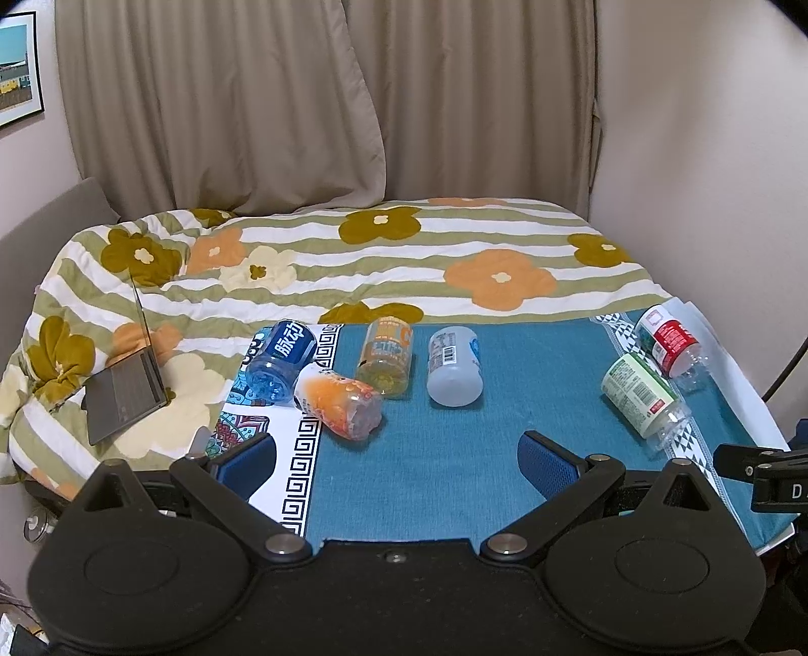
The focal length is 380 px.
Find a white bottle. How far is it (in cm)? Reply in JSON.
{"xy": [453, 381], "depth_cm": 38.2}
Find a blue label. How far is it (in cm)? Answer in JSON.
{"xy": [290, 342], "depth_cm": 42.1}
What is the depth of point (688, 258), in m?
0.852
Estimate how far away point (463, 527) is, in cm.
30.6
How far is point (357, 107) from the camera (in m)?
1.082
